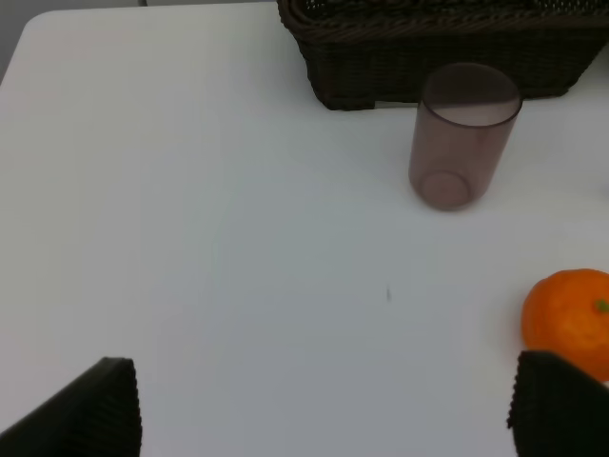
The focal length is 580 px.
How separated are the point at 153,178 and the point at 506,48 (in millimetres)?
311

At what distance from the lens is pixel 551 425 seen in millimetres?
99

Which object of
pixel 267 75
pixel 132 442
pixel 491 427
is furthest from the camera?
pixel 267 75

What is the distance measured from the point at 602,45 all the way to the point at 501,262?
0.196 metres

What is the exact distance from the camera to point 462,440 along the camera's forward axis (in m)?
0.354

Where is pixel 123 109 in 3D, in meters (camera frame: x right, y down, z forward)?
(-0.172, -0.111, 0.562)

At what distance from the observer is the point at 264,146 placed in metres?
0.525

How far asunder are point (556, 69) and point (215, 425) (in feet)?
1.288

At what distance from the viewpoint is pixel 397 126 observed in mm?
536

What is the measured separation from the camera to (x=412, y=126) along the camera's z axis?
0.535 m

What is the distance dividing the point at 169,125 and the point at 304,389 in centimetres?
29.1

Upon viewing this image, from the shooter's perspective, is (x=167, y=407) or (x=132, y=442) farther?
(x=167, y=407)

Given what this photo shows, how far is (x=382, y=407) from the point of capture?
36.8 cm

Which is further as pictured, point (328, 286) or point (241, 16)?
point (241, 16)

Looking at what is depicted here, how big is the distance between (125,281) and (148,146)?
0.484ft

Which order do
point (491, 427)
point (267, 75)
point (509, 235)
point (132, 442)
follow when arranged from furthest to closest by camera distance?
point (267, 75)
point (509, 235)
point (491, 427)
point (132, 442)

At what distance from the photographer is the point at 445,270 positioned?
17.09 inches

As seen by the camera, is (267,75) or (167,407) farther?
(267,75)

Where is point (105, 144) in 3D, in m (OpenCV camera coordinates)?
(-0.180, -0.073, 0.531)

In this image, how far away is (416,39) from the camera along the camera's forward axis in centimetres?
45.5

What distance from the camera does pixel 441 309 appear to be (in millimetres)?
413

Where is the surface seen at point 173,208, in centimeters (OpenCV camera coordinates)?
(-10.6, -1.2, 47.9)

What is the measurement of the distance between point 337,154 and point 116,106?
0.223 m
